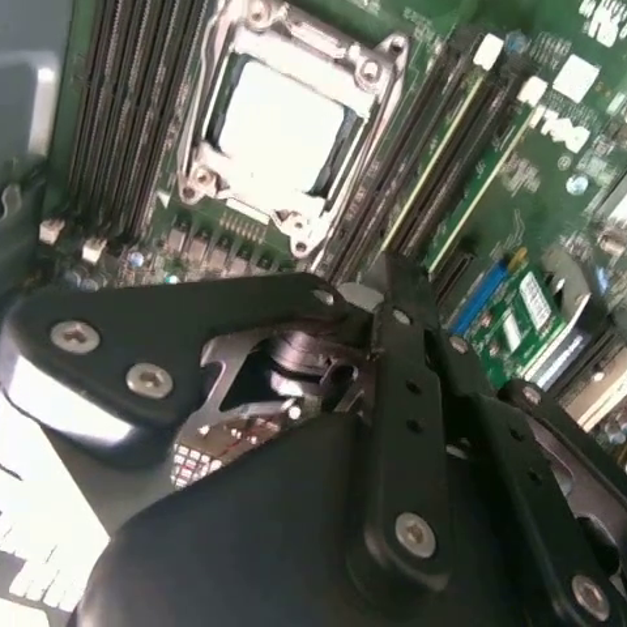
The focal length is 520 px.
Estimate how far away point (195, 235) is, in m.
0.241
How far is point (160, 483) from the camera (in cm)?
7.4
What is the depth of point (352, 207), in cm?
23.1
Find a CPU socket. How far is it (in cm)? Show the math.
Location: (293, 105)
Endpoints: (190, 103), (372, 151)
Size in pixels = √((372 - 190)² + (151 - 103)²) = 188 px
Actual size ≈ 7.7 cm
Distance from the camera = focal length × actual size / size in pixels = 520 × 7.7 / 188 = 21.3 cm
